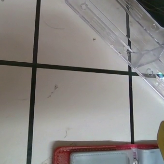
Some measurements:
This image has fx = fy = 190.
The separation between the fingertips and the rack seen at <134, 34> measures 15.1cm.
